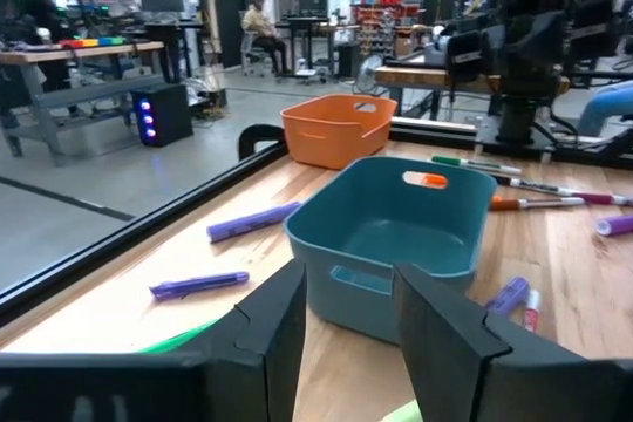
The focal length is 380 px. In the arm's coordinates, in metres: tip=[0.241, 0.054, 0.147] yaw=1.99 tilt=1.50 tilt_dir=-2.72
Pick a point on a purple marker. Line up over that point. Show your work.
Purple marker: pixel (171, 288)
Going straight down, the gripper lands: below the picture
Offset right in the picture ≈ -0.142 m
Offset up in the picture ≈ 0.189 m
Picture right, in the arm's axes = (cos(yaw), sin(yaw)) = (cos(1.99), sin(1.99)) = (-0.407, 0.913)
Picture up, in the arm's axes = (-sin(yaw), cos(yaw)) = (-0.913, -0.407)
Move = offset right × picture right + offset up × picture up = -0.142 × (-0.407, 0.913) + 0.189 × (-0.913, -0.407) = (-0.115, -0.207) m
Target = tip + move = (0.241, 0.054) + (-0.115, -0.207) = (0.126, -0.153) m
Distance to move = √((-0.115)² + (-0.207)²) = 0.237 m
Already lined up (within 0.02 m)? 0.237 ≥ 0.02, so no
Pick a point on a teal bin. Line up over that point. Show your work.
Teal bin: pixel (378, 222)
Going straight down, the gripper lands: below the picture
Offset right in the picture ≈ 0.056 m
Offset up in the picture ≈ 0.306 m
Picture right, in the arm's axes = (cos(yaw), sin(yaw)) = (cos(1.99), sin(1.99)) = (-0.407, 0.913)
Picture up, in the arm's axes = (-sin(yaw), cos(yaw)) = (-0.913, -0.407)
Move = offset right × picture right + offset up × picture up = 0.056 × (-0.407, 0.913) + 0.306 × (-0.913, -0.407) = (-0.302, -0.073) m
Target = tip + move = (0.241, 0.054) + (-0.302, -0.073) = (-0.061, -0.019) m
Distance to move = √((-0.302)² + (-0.073)²) = 0.311 m
Already lined up (within 0.02 m)? 0.311 ≥ 0.02, so no
